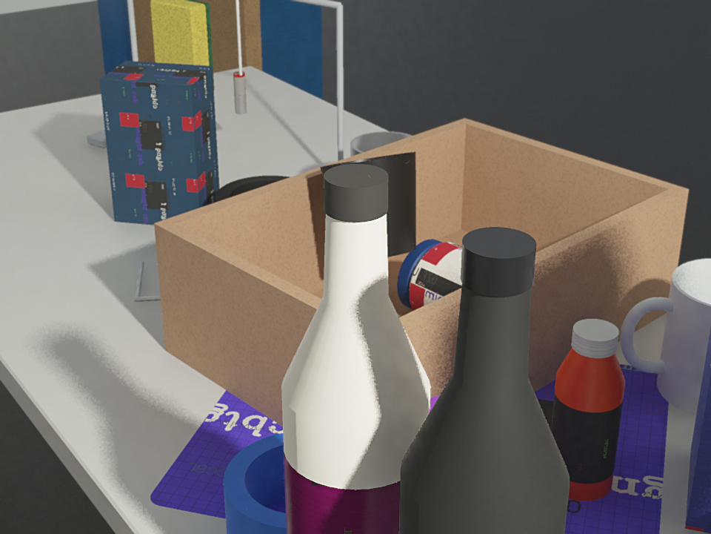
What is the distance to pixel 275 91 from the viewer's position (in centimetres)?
161.3

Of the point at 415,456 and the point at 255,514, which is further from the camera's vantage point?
the point at 255,514

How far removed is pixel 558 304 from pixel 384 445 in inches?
14.83

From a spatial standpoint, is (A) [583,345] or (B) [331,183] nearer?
(B) [331,183]

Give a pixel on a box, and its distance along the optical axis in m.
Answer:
(160, 139), 1.147 m

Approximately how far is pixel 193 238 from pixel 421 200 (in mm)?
307

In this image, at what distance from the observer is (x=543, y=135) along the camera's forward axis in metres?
3.59

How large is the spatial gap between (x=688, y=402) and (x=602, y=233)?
0.487 ft

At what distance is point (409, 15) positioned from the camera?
4.99m

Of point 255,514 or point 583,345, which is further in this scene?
point 583,345

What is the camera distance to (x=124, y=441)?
84.1 cm

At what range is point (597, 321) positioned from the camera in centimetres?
75.2

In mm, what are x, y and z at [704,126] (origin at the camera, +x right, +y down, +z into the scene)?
(1151, -462, 3669)

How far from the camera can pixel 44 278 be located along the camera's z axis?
1.08 metres

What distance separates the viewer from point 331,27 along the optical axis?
4819mm

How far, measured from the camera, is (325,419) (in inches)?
21.12

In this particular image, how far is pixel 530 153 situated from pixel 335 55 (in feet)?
11.25

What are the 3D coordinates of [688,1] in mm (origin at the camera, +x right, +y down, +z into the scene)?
(1565, -1245, 5234)
